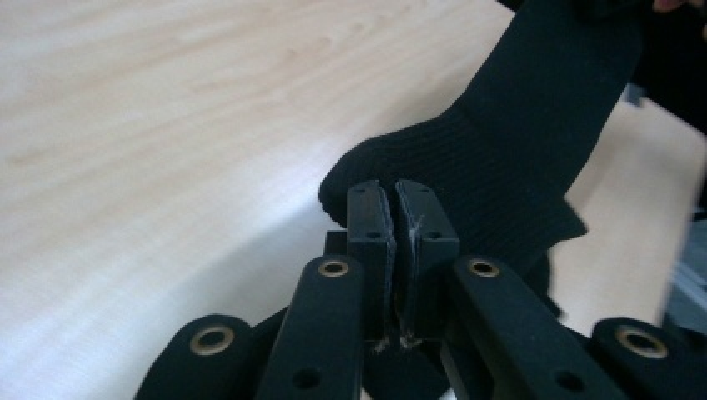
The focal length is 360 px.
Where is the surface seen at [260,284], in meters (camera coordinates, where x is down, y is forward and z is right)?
(0.047, 0.200, -0.050)

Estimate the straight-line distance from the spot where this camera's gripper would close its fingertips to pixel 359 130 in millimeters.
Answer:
181

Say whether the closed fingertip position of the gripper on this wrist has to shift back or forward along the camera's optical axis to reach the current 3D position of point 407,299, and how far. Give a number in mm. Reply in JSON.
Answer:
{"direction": "back", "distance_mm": 31}

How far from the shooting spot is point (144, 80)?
26.2 centimetres

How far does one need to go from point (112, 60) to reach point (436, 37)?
0.994 ft

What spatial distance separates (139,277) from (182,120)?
0.376ft

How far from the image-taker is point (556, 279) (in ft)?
0.812

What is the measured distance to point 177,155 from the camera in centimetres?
23.3

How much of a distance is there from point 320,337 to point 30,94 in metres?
0.287

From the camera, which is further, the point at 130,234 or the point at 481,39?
the point at 481,39

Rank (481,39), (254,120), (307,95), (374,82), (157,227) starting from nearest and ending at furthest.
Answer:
(157,227) → (254,120) → (307,95) → (374,82) → (481,39)

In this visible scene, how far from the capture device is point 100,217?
200 mm

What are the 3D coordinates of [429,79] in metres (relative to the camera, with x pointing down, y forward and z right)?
(-0.115, 0.343, 0.074)

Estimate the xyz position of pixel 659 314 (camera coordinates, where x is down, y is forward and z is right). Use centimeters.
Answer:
(8.1, 25.3, 21.7)

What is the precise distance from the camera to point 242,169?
239mm

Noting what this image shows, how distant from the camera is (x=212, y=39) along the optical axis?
0.305 metres

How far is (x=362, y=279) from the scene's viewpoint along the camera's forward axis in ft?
0.229

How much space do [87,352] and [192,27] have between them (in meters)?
0.262

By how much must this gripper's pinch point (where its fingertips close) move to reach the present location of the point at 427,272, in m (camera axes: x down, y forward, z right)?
(0.009, -0.034, 0.006)

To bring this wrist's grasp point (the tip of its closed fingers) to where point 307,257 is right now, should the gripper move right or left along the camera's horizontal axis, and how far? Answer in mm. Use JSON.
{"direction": "left", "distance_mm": 37}

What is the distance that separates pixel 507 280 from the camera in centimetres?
6.9

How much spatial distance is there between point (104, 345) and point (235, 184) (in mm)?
110

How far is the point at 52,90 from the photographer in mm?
240

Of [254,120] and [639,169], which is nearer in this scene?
[254,120]

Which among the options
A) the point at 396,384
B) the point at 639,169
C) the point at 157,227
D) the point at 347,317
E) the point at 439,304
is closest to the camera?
the point at 347,317

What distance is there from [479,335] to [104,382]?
17.6 cm

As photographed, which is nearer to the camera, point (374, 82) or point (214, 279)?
point (214, 279)
